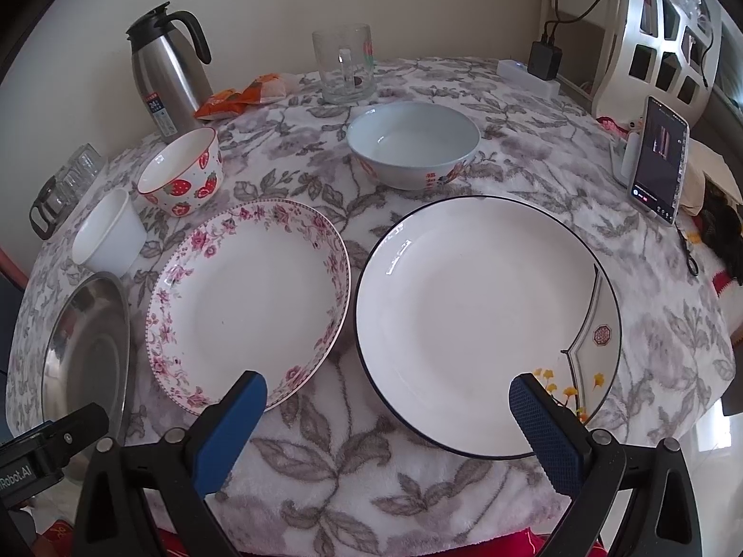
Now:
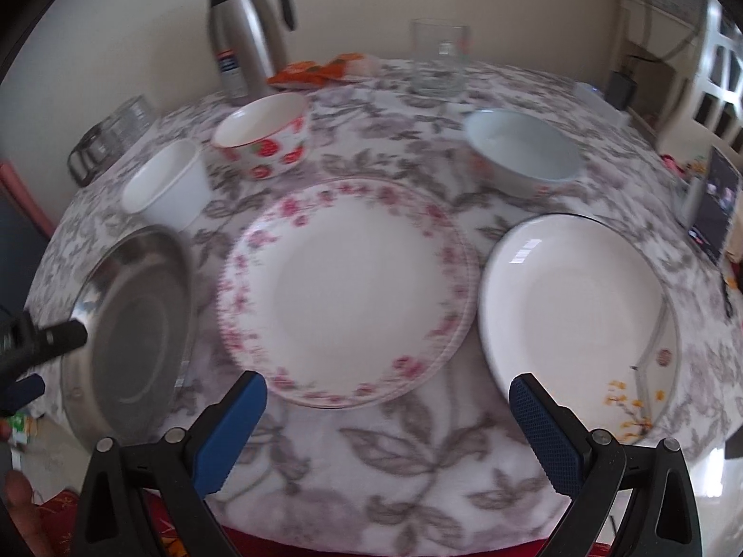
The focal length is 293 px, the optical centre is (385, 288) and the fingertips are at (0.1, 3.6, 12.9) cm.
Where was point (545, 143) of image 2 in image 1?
[440, 129]
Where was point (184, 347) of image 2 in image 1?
[125, 378]
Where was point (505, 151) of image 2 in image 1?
[394, 146]
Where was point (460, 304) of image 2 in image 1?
[339, 310]
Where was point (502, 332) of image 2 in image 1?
[385, 334]
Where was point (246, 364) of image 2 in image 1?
[168, 387]
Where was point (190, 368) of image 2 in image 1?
[135, 396]
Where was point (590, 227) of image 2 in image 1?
[493, 206]
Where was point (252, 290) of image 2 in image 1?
[173, 321]
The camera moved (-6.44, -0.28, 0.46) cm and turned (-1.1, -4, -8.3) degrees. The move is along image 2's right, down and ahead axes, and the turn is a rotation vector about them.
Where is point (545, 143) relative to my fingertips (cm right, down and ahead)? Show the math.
Same point in image 1: (440, 129)
Lens distortion: too large to triangulate
Estimated depth ~ 23.4 cm
Right of the camera ~ 15.8 cm
Down from the camera ~ -14.4 cm
Offset = (right, down, depth) - fingertips = (15.8, -14.4, 23.4) - (0.1, 3.6, 12.9) = (15.7, -18.0, 10.5) cm
Between the fingers? no
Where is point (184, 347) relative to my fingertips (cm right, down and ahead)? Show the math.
Same point in image 1: (125, 378)
Lens distortion: too large to triangulate
Estimated depth ~ 16.5 cm
Right of the camera ~ -14.0 cm
Down from the camera ~ 4.1 cm
Offset = (right, down, depth) - fingertips = (-14.0, 4.1, 16.5) - (0.1, 3.6, 12.9) = (-14.1, 0.5, 3.6) cm
Between the fingers? no
